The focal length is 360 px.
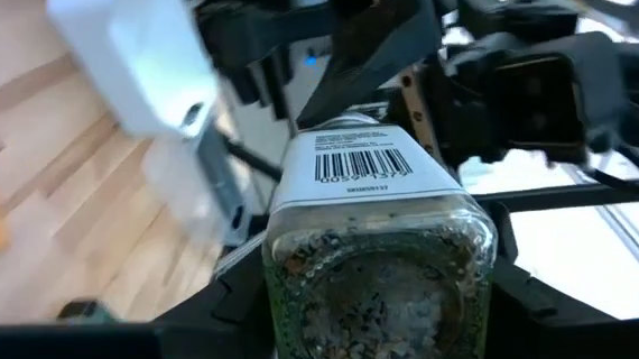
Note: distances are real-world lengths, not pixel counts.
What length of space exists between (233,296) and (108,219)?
1.374 ft

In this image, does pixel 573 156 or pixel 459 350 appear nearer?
pixel 459 350

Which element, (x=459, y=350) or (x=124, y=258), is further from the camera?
(x=124, y=258)

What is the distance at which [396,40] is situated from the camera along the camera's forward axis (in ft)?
0.524

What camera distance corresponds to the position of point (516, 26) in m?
0.263

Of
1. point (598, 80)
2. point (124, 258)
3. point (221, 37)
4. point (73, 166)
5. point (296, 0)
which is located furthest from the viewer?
point (296, 0)

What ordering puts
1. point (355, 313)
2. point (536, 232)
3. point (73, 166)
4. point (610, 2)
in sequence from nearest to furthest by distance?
point (355, 313) < point (73, 166) < point (610, 2) < point (536, 232)

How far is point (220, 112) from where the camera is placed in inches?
28.93

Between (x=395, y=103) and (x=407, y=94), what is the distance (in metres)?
0.015

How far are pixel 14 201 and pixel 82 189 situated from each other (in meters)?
0.074

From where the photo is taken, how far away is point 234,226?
62.8 cm

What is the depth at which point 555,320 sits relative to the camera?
0.056 m

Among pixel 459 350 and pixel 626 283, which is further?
pixel 626 283

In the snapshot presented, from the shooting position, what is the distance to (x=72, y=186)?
0.375 metres

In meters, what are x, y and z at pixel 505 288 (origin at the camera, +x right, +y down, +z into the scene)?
(0.035, 0.021, 0.068)

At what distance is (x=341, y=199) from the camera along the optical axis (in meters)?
0.074

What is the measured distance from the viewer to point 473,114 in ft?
0.635

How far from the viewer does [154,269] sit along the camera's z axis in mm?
492

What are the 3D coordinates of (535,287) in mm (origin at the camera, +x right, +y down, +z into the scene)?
(41, 21, 68)

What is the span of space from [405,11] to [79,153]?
37.3cm

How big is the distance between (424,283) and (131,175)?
1.565 feet

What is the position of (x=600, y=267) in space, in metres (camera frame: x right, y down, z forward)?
(1.796, 0.563, 2.250)

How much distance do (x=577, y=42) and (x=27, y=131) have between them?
16.56 inches
